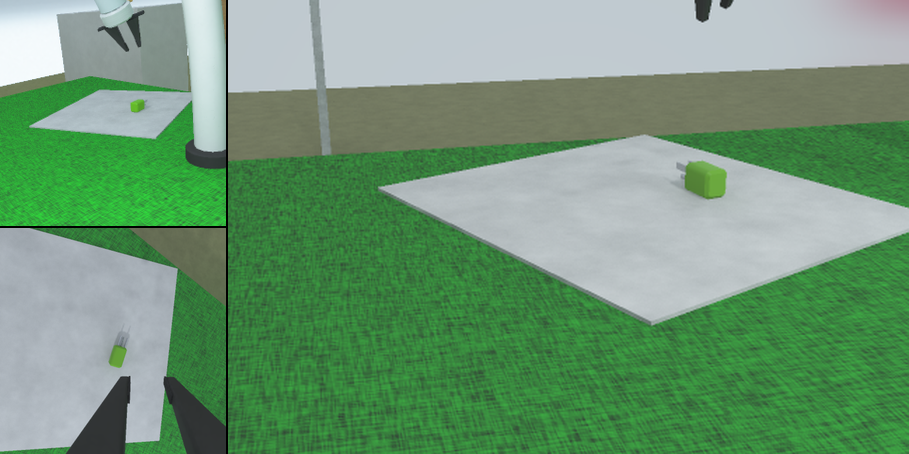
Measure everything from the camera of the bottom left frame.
The camera is separated from point (9, 329) by 9 in.
Taking depth into account, the plug seen at (118, 354) and point (82, 261) are 7 in apart.
Weighing point (183, 326) against the plug seen at (118, 354) for camera distance, the nearer is the plug seen at (118, 354).
Point (148, 245) sits 10 in from the camera.
In terms of distance to the camera, between point (82, 261) and point (214, 326) the larger belongs to point (214, 326).
distance from point (9, 329) to point (80, 323) is roughly 4 in
The camera sees point (80, 323) at a depth of 10 in.
